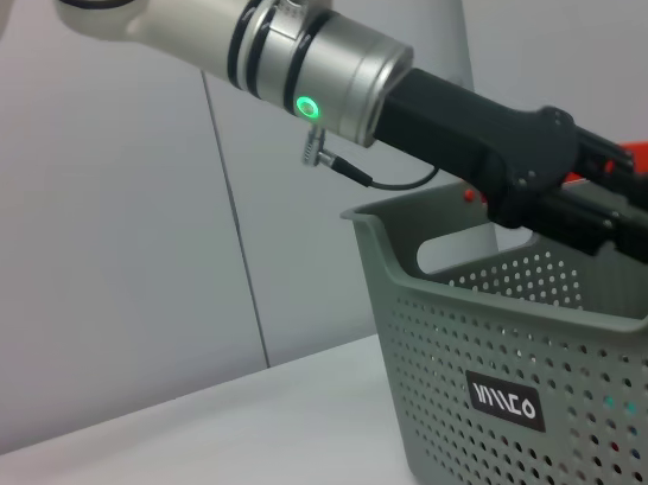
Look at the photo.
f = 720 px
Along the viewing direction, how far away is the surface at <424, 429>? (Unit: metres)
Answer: 0.466 m.
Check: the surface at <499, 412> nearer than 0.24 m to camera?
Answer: Nope.
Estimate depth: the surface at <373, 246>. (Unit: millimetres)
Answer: 457 mm.
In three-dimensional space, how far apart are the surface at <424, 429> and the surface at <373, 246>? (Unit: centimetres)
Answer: 12.5 cm.
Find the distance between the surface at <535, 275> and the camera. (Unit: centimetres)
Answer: 58.3 cm.
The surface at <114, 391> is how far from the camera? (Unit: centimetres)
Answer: 82.7 cm.
